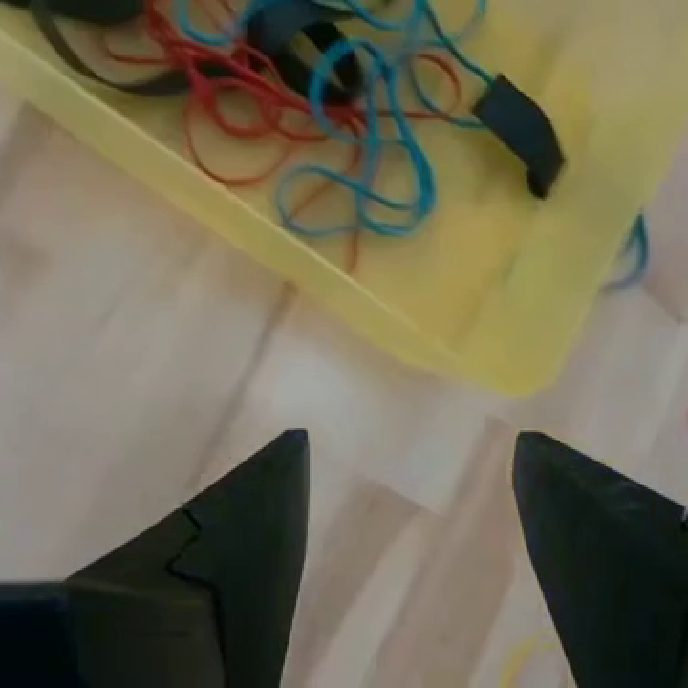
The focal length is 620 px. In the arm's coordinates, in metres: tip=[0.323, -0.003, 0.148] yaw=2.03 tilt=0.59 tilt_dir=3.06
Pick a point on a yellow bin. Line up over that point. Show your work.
Yellow bin: at (471, 295)
Where the gripper would land: (268, 450)
Offset right in the picture ≈ 0.086 m
Offset up in the picture ≈ 0.067 m
Picture right, in the arm's axes = (cos(yaw), sin(yaw)) = (cos(2.03), sin(2.03)) = (-0.443, 0.896)
Picture up, in the arm's axes = (-sin(yaw), cos(yaw)) = (-0.896, -0.443)
Move = offset right × picture right + offset up × picture up = 0.086 × (-0.443, 0.896) + 0.067 × (-0.896, -0.443) = (-0.098, 0.047) m
Goal = tip + move = (0.323, -0.003) + (-0.098, 0.047) = (0.225, 0.044) m
Distance to move = √((-0.098)² + 0.047²) = 0.109 m
Lined up before the move (within 0.02 m)? 0.109 ≥ 0.02, so no
